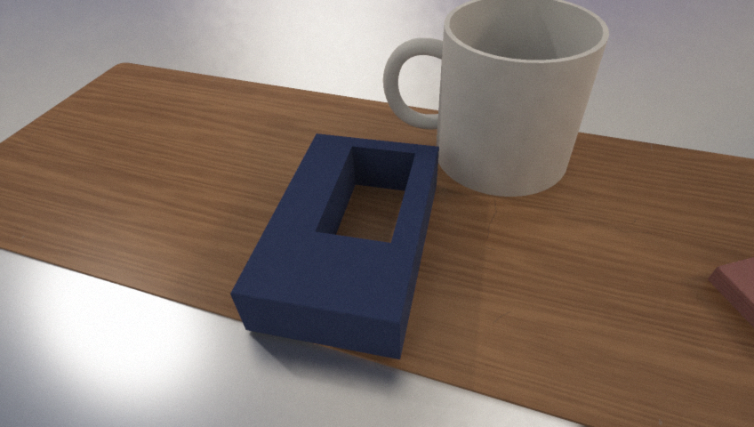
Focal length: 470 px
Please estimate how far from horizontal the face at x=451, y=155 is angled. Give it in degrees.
90
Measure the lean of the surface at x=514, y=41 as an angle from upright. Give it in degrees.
0
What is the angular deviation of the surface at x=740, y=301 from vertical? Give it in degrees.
0
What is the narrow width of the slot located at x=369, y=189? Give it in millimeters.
39
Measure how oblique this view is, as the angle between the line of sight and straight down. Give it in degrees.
45
